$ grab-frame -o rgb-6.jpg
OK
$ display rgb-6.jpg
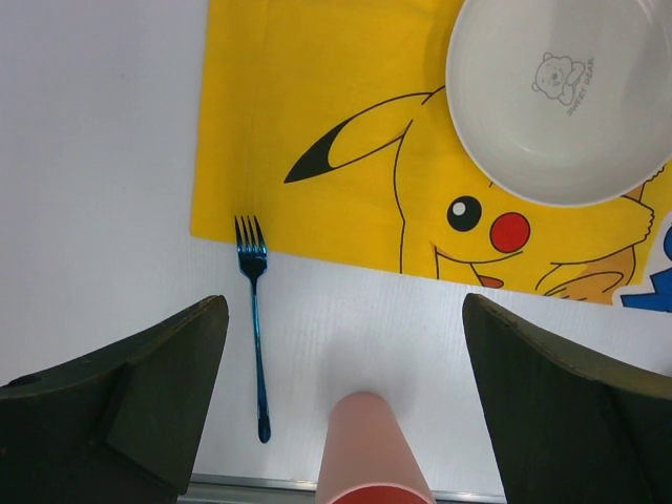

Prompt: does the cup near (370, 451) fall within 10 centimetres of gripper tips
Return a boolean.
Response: false

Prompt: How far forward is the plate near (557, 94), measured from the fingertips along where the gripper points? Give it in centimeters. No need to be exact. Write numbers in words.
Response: twenty-two centimetres

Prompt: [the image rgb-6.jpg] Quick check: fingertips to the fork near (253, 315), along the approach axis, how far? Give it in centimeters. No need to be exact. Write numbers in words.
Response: ten centimetres

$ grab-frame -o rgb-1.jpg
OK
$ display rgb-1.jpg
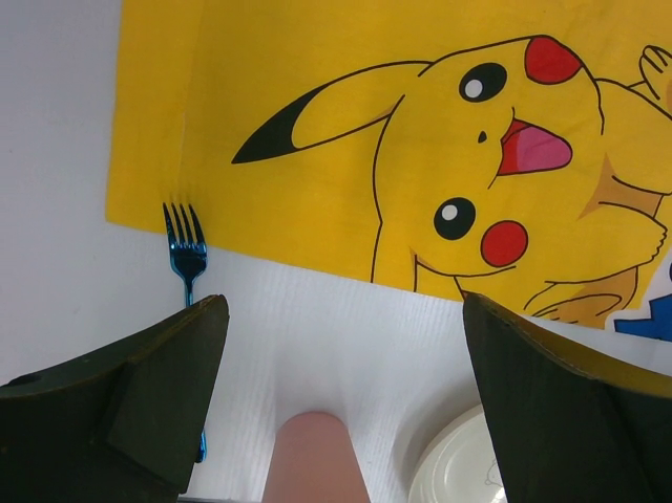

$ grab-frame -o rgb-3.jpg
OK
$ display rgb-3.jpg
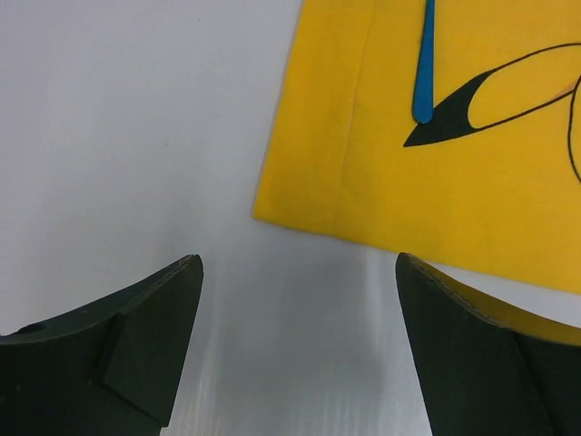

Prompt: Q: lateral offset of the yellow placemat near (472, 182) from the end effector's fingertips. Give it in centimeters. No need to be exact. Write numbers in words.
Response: right by nine centimetres

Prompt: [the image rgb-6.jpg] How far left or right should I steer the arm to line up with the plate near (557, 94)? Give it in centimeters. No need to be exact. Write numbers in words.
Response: right by seventeen centimetres

